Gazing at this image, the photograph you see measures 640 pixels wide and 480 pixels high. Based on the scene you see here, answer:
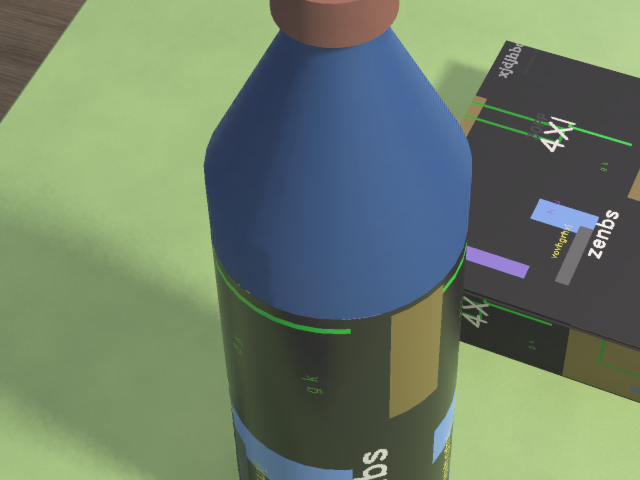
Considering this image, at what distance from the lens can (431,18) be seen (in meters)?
0.66

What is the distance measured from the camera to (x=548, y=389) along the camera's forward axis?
536 mm

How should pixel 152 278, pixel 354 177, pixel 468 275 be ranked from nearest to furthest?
pixel 354 177 → pixel 468 275 → pixel 152 278

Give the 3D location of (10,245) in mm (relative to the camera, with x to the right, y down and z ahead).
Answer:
(-116, 2, 584)

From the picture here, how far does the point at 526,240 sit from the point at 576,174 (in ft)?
0.12

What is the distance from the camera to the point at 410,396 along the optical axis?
0.43 m

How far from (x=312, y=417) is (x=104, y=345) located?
0.475 ft

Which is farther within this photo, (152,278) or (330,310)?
(152,278)

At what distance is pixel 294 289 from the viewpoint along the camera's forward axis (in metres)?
0.39

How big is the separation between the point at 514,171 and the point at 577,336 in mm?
74

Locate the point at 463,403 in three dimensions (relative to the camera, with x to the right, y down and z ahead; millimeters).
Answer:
(49, 56, 534)

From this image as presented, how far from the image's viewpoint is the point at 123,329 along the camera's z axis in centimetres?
55.8

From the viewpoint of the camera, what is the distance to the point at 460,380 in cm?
54.0

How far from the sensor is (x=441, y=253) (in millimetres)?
393

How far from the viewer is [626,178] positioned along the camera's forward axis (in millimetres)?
561

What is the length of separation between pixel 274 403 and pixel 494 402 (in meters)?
0.12

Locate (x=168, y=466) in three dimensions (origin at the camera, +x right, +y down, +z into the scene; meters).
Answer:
(-0.051, 0.076, 0.520)

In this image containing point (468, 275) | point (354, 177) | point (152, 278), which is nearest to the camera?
point (354, 177)

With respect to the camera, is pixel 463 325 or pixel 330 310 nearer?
pixel 330 310

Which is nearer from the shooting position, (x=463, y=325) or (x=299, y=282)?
(x=299, y=282)

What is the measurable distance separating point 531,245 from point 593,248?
0.02 m

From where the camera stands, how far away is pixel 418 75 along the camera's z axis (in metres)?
0.38

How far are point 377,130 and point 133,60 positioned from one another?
0.30 meters
